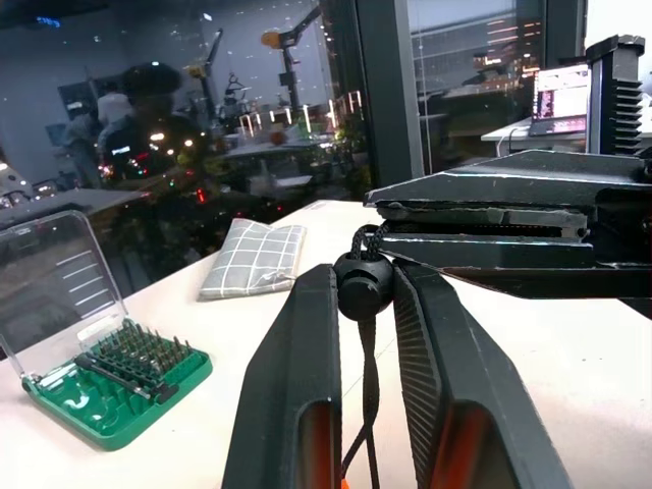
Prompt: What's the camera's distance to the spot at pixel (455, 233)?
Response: Roughly 9.4 cm.

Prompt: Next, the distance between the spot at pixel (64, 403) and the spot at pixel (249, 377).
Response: Roughly 37.7 cm.

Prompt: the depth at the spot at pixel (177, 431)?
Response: Roughly 31.3 cm.

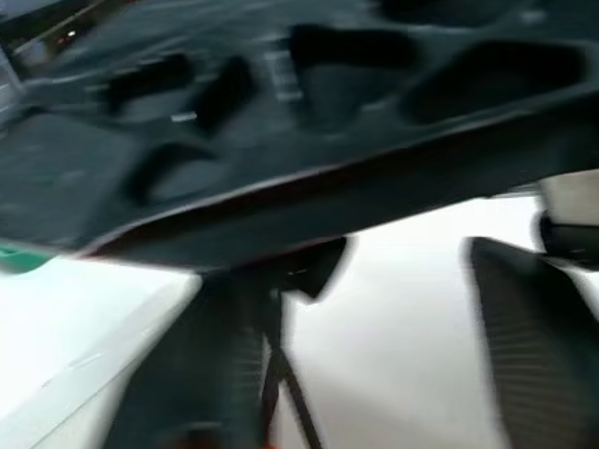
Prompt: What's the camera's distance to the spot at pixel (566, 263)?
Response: Roughly 8.1 cm.

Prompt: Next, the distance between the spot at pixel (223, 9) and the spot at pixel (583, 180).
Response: Roughly 5.3 cm.

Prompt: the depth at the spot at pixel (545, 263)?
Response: Roughly 8.5 cm.

